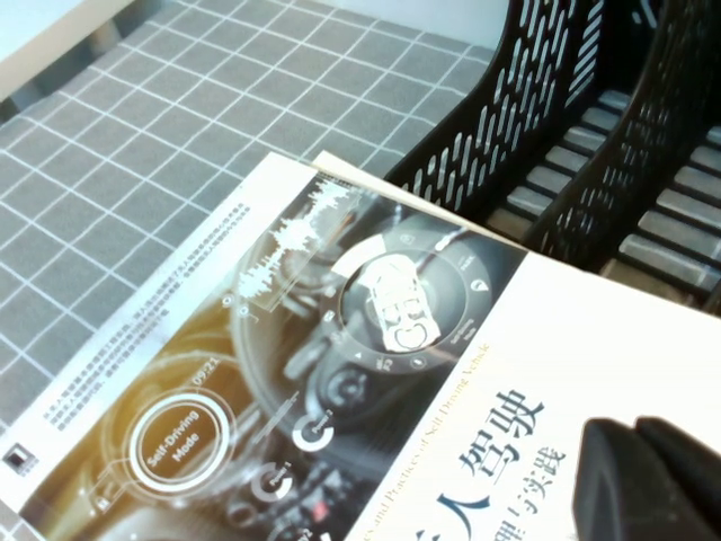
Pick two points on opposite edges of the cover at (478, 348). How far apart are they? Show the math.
Actual size ≈ 24.0 cm
Edge pixels: (85, 348), (709, 348)
Size in the image = 709 − 85 = 624 px
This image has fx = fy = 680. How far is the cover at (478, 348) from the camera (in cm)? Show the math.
Distance = focal length × actual size / size in the image = 680 × 24.0 / 624 = 26.2 cm
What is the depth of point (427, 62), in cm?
57.2
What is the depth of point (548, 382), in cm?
24.6
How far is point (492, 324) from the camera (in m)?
0.26
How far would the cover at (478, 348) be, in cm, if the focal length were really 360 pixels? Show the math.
Distance = focal length × actual size / size in the image = 360 × 24.0 / 624 = 13.8 cm
